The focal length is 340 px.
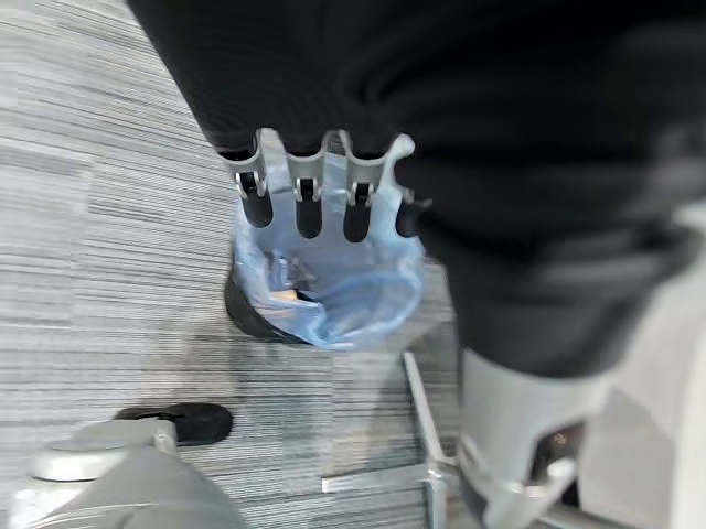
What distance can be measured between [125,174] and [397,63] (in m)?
0.66

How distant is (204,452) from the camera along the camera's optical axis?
54.9 centimetres

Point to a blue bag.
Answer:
[330,287]

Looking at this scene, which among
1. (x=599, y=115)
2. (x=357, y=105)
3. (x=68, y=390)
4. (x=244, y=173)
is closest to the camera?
(x=599, y=115)

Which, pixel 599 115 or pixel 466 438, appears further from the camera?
pixel 466 438

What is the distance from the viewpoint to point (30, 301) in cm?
49.4

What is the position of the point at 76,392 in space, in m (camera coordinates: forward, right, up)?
(0.497, -0.409, -0.156)

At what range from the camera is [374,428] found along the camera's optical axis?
66.9 centimetres

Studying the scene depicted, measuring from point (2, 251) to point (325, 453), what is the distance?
588 millimetres

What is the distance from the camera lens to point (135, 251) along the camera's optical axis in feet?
1.82

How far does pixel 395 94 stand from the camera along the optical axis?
6.4 centimetres

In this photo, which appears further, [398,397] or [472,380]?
[398,397]

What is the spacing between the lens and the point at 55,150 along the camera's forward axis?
0.54 m

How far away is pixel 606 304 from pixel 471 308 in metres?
0.02

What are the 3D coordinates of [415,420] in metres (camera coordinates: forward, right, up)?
(0.707, 0.112, -0.279)

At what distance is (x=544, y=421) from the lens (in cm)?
7.7

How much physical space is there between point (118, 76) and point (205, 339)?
1.566ft

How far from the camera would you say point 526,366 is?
0.233 ft
